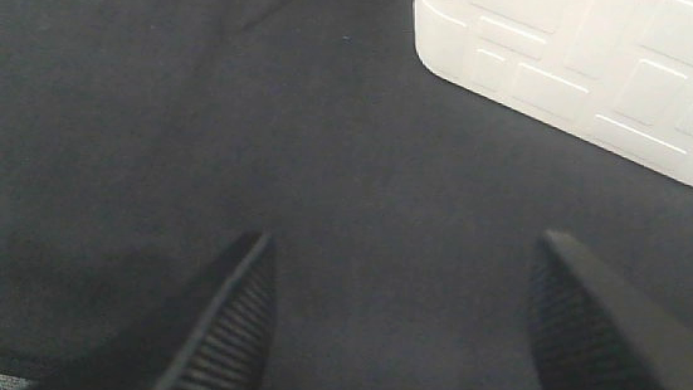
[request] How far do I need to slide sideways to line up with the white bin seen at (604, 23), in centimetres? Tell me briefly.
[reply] 9.4 centimetres right, more or less.
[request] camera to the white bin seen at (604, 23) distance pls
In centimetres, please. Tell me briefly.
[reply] Around 28.3 centimetres.
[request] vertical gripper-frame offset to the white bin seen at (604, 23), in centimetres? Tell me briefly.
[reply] Offset is 1.0 centimetres up.
